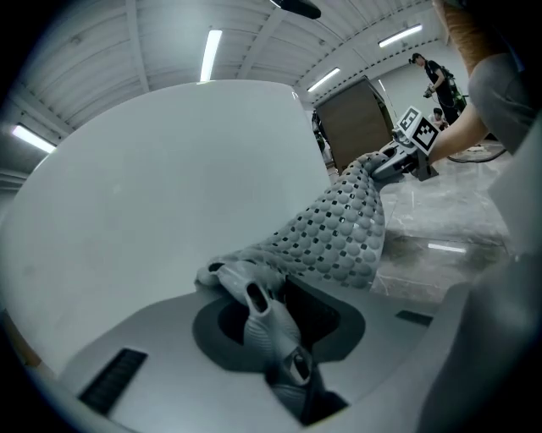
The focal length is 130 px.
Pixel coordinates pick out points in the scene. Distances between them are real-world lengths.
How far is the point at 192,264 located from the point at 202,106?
317 millimetres

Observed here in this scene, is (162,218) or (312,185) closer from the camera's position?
(162,218)

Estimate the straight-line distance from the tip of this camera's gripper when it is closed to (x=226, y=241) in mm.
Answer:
158

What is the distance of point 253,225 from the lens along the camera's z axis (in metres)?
0.265

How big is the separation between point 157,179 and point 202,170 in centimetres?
8.2

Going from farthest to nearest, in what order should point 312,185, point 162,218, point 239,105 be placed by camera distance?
point 312,185 → point 239,105 → point 162,218

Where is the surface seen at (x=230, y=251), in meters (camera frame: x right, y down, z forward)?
(-0.081, 0.073, 0.238)

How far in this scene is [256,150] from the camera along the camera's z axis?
0.886ft

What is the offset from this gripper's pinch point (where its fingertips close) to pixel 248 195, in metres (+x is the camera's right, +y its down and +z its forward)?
(-0.057, -0.092, 0.150)

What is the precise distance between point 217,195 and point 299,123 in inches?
13.44

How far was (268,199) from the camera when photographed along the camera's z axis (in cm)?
28.5

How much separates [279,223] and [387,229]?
0.376 meters

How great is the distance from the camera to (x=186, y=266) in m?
0.196

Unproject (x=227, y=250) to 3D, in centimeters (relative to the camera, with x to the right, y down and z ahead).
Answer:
(-8.7, 7.0, 23.5)

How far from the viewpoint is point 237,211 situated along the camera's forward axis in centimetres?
24.7

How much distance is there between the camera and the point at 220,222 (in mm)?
230

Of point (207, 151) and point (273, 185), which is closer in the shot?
point (207, 151)

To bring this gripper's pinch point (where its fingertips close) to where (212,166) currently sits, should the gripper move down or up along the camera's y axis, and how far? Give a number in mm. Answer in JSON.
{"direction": "up", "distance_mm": 145}

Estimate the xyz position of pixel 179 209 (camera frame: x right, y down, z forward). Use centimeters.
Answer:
(-16.1, -0.9, 19.2)

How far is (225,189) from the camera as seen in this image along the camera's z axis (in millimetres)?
235

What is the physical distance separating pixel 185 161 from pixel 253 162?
137 mm

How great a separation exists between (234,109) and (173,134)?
14.6 centimetres

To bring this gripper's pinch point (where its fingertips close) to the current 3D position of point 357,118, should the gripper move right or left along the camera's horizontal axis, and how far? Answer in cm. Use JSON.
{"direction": "right", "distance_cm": 56.7}

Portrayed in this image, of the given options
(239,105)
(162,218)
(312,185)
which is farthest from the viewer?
(312,185)

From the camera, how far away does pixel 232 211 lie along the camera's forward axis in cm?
24.2

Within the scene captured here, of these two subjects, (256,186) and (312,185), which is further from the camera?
(312,185)

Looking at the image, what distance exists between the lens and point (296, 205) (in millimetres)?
332
